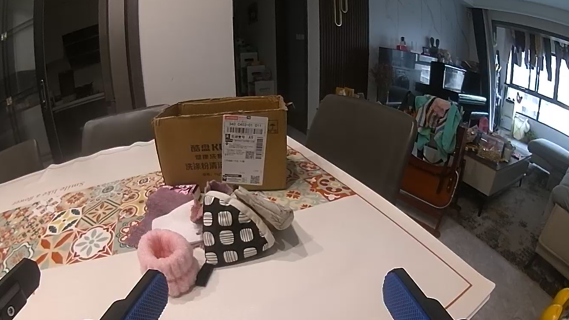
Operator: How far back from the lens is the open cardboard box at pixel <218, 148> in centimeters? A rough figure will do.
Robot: Somewhere near 44 cm.
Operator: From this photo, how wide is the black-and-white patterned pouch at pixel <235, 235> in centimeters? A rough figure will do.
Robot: Around 8 cm across.
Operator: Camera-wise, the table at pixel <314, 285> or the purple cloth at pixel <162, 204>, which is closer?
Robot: The table.
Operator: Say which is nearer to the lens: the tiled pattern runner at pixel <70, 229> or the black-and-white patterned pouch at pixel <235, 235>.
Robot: It's the black-and-white patterned pouch.
